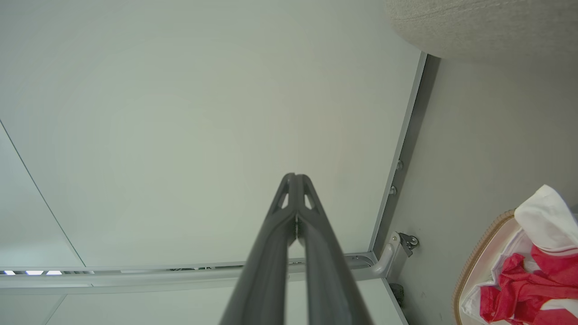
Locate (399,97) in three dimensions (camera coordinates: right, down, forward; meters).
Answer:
(0.322, -0.187, 0.636)

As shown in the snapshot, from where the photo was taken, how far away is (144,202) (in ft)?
2.33

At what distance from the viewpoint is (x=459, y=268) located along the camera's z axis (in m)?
0.56

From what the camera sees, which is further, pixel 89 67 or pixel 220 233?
pixel 220 233

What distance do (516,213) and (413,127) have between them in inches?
19.95

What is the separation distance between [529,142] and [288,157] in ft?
1.79

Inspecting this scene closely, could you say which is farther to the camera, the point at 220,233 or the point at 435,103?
the point at 220,233

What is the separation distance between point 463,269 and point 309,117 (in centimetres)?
48.3

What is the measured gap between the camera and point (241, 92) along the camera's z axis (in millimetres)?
596

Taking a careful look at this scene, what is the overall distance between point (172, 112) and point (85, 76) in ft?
0.72

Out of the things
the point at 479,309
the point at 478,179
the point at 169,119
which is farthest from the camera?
the point at 169,119

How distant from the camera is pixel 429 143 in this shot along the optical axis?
0.67m

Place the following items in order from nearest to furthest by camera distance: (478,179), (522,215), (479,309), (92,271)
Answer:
1. (522,215)
2. (479,309)
3. (478,179)
4. (92,271)

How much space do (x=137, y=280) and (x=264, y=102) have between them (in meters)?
0.76

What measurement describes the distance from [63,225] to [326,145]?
0.92 meters

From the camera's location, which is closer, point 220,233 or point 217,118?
point 217,118

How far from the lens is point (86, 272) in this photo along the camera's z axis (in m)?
0.78

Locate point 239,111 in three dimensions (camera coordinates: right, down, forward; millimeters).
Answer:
(-137, -140, 618)

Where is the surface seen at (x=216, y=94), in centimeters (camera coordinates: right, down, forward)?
(-19.3, -18.1, 59.1)

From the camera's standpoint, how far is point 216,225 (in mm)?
786

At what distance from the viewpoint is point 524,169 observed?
406 millimetres

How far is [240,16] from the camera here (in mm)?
519

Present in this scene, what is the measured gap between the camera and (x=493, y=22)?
0.17m
